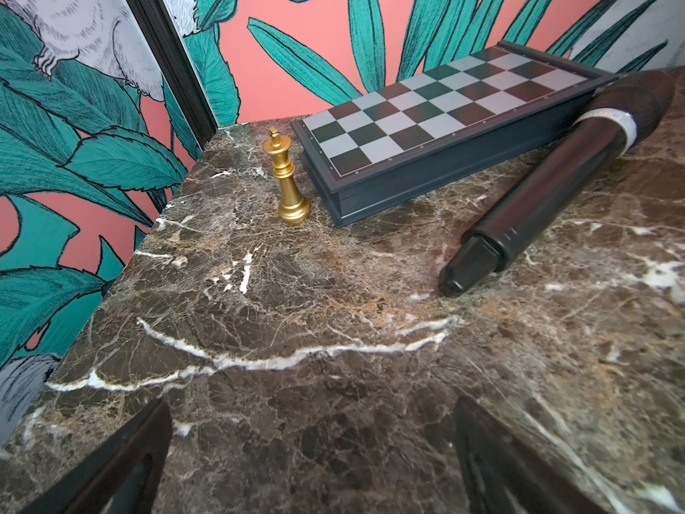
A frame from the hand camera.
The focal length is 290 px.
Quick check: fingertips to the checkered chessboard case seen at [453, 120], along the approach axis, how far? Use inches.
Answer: 8
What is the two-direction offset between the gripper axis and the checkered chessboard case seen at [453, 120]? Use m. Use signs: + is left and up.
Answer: (-0.12, 0.07)
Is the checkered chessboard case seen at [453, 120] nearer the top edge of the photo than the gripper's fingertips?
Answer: yes
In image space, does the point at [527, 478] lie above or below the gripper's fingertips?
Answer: below
